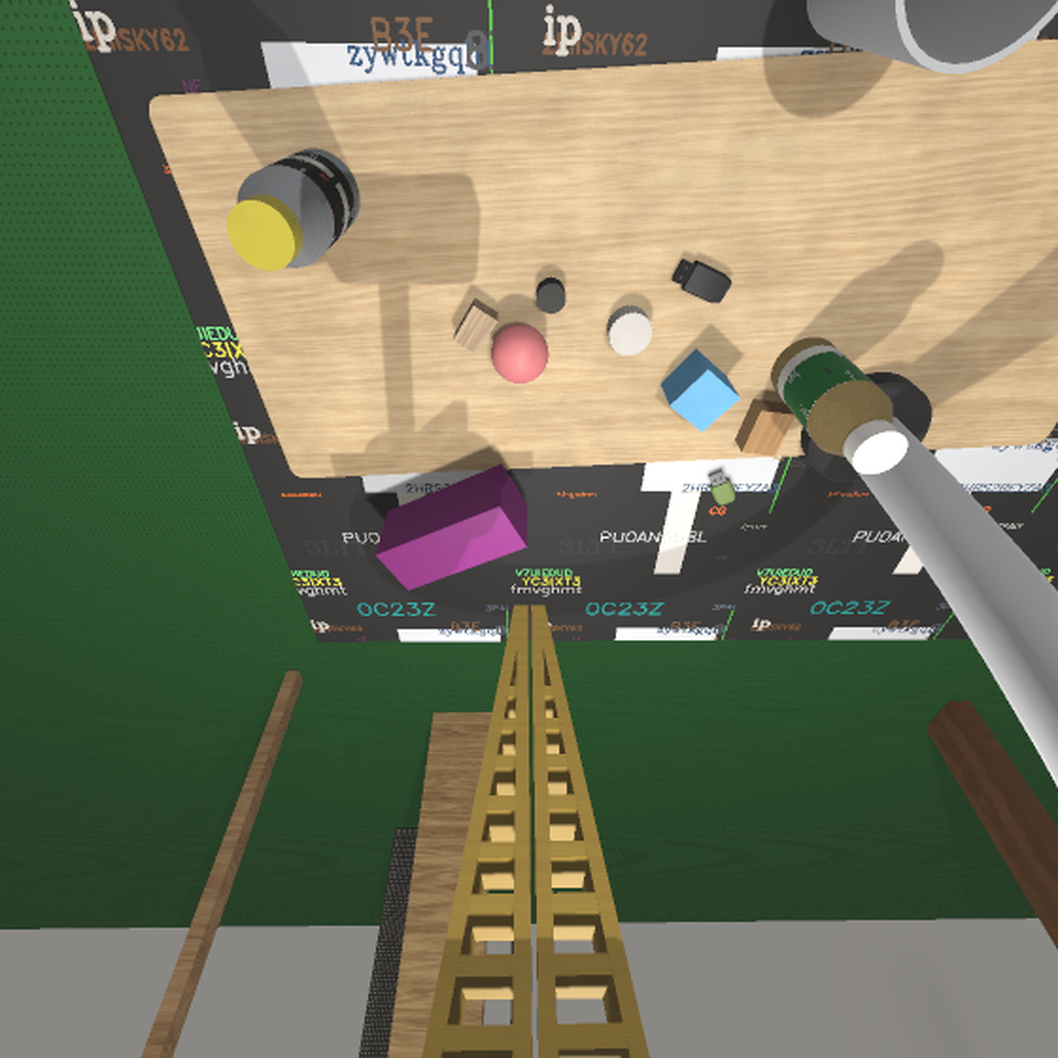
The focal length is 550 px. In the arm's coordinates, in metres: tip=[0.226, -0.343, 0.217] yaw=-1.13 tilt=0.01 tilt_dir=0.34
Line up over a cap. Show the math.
Cap: pixel (550, 295)
Going straight down, the gripper lands at: (524, 280)
Gap right in the image ≈ 0.017 m
Gap up in the image ≈ -0.006 m
Image right, in the arm's axes = (cos(yaw), sin(yaw)) = (cos(-1.13), sin(-1.13)) = (0.427, -0.904)
Image up, in the arm's axes = (-sin(yaw), cos(yaw)) = (0.904, 0.427)
Move = gap right × image right + gap up × image up = 0.017 × (0.427, -0.904) + (-0.006) × (0.904, 0.427) = (0.002, -0.018) m
Goal = tip + move = (0.226, -0.343) + (0.002, -0.018) = (0.228, -0.361) m
Distance to move = √(0.002² + (-0.018)²) = 0.018 m
Lined up to begin with (within 0.02 m)? 0.018 < 0.02, so yes
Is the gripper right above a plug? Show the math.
Plug: pixel (701, 280)
Going straight down, the gripper lands at: (524, 280)
Gap right in the image ≈ 0.117 m
Gap up in the image ≈ 0.001 m
Image right, in the arm's axes = (cos(yaw), sin(yaw)) = (cos(-1.13), sin(-1.13)) = (0.427, -0.904)
Image up, in the arm's axes = (-sin(yaw), cos(yaw)) = (0.904, 0.427)
Move = gap right × image right + gap up × image up = 0.117 × (0.427, -0.904) + 0.001 × (0.904, 0.427) = (0.051, -0.105) m
Goal = tip + move = (0.226, -0.343) + (0.051, -0.105) = (0.277, -0.448) m
Distance to move = √(0.051² + (-0.105)²) = 0.117 m
Lined up (within 0.02 m)? 0.117 ≥ 0.02, so no
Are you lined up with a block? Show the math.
Block: pixel (477, 325)
Going straight down, the gripper lands at: (524, 280)
Gap right in the image ≈ -0.033 m
Gap up in the image ≈ -0.024 m
Image right, in the arm's axes = (cos(yaw), sin(yaw)) = (cos(-1.13), sin(-1.13)) = (0.427, -0.904)
Image up, in the arm's axes = (-sin(yaw), cos(yaw)) = (0.904, 0.427)
Move = gap right × image right + gap up × image up = -0.033 × (0.427, -0.904) + (-0.024) × (0.904, 0.427) = (-0.036, 0.020) m
Goal = tip + move = (0.226, -0.343) + (-0.036, 0.020) = (0.190, -0.323) m
Distance to move = √((-0.036)² + 0.020²) = 0.041 m
Lined up (within 0.02 m)? 0.041 ≥ 0.02, so no
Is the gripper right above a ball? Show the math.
Ball: pixel (520, 354)
Going straight down, the gripper lands at: (524, 280)
Gap right in the image ≈ -0.003 m
Gap up in the image ≈ -0.035 m
Image right, in the arm's axes = (cos(yaw), sin(yaw)) = (cos(-1.13), sin(-1.13)) = (0.427, -0.904)
Image up, in the arm's axes = (-sin(yaw), cos(yaw)) = (0.904, 0.427)
Move = gap right × image right + gap up × image up = -0.003 × (0.427, -0.904) + (-0.035) × (0.904, 0.427) = (-0.033, -0.012) m
Goal = tip + move = (0.226, -0.343) + (-0.033, -0.012) = (0.193, -0.355) m
Distance to move = √((-0.033)² + (-0.012)²) = 0.035 m
Lined up (within 0.02 m)? 0.035 ≥ 0.02, so no
